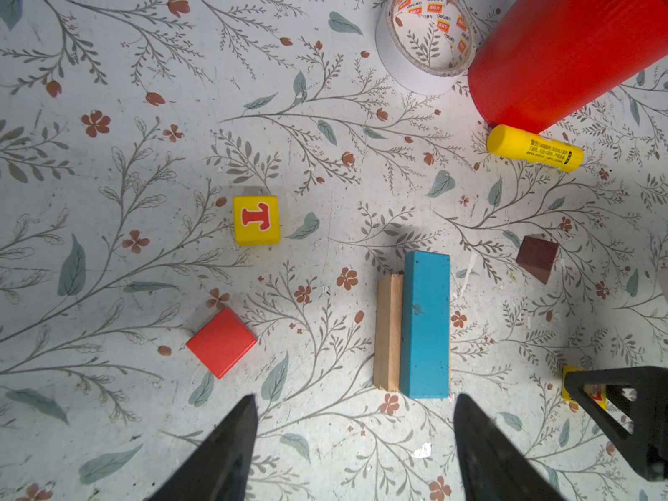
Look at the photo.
> In image coordinates where y increases downward, which object has the bigger y value: the yellow printed tube or the tape roll?
A. the yellow printed tube B. the tape roll
A
> Cropping away the upper part of the picture bit by bit, which of the tape roll or the yellow printed tube is the last to remain?
A. the tape roll B. the yellow printed tube
B
> Does dragging the yellow printed tube leftward take it away from the middle of the image?
A. yes B. no
B
